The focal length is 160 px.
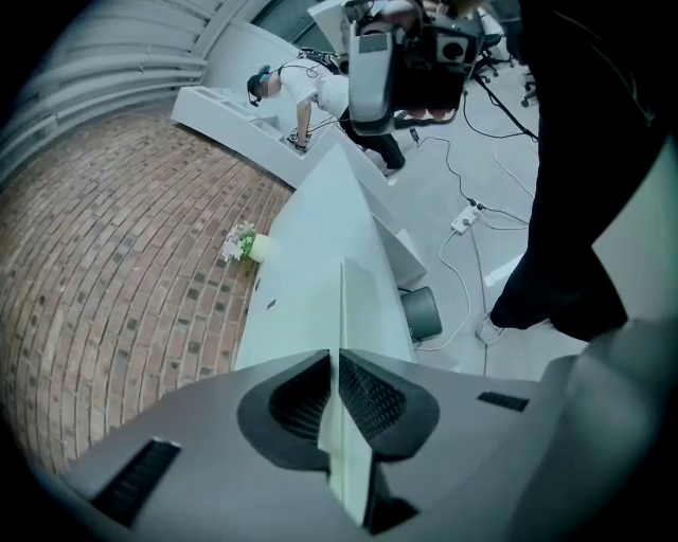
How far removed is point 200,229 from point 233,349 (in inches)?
22.73

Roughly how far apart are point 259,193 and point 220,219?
1.426 ft

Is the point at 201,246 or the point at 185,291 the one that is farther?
the point at 201,246

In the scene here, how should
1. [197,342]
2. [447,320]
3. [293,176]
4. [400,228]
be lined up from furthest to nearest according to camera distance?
1. [293,176]
2. [400,228]
3. [447,320]
4. [197,342]

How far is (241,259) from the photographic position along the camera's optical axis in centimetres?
72.2

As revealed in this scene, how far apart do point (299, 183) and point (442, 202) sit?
1130 mm

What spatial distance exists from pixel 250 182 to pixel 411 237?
123.0 centimetres

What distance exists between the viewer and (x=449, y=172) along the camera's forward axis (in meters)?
0.892

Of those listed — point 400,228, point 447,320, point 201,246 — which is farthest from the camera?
point 400,228

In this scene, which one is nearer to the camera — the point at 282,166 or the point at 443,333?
the point at 443,333

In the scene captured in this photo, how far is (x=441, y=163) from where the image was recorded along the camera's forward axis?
3.190 feet

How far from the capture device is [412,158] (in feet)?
4.099

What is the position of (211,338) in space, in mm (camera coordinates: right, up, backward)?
(-453, -248, -479)

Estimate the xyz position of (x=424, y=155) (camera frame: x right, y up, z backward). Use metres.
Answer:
(0.810, 1.049, -1.147)

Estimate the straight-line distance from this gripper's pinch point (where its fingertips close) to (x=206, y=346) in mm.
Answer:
619

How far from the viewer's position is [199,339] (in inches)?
17.59

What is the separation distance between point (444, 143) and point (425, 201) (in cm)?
68.5

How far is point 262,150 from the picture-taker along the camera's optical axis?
101.1cm

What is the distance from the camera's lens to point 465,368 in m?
0.514

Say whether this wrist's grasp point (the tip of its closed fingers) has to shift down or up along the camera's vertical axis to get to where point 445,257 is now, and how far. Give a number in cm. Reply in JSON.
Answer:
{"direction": "up", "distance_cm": 12.7}

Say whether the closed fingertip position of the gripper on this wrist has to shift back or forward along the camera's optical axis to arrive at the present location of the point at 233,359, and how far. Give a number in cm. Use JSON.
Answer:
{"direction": "forward", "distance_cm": 38.6}

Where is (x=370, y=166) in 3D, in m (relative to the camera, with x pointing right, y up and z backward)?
(0.304, 0.890, -1.206)

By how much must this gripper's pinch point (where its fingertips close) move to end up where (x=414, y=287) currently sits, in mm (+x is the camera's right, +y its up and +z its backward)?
(466, -44, -775)

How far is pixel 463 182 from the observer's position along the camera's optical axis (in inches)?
30.87

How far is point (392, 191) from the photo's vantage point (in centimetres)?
132.2

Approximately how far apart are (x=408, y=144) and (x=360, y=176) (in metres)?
0.781

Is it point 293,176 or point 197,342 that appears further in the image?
point 293,176
